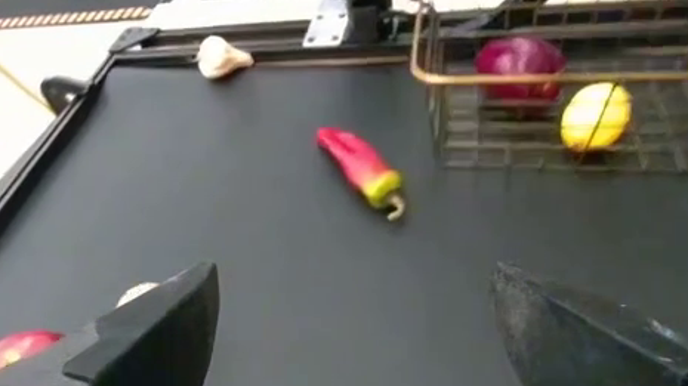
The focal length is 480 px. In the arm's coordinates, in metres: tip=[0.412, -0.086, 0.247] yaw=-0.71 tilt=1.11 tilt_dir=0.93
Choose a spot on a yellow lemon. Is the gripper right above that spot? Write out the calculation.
Yellow lemon: pixel (595, 117)
Where the gripper would land: below the picture
Offset right in the picture: about 0.206 m
Offset up in the picture: about 0.274 m
Picture right, in the arm's axes = (cos(yaw), sin(yaw)) = (cos(-0.71), sin(-0.71)) = (0.758, -0.652)
Picture up, in the arm's axes = (-sin(yaw), cos(yaw)) = (0.652, 0.758)
Move = offset right * picture right + offset up * picture up = 0.206 * (0.758, -0.652) + 0.274 * (0.652, 0.758) = (0.335, 0.073) m
New position = tip + move = (0.412, -0.086) + (0.335, 0.073) = (0.747, -0.013) m
Distance to move = sqrt(0.335^2 + 0.073^2) = 0.343 m
Lined up (within 0.02 m)? 0.343 >= 0.02, so no
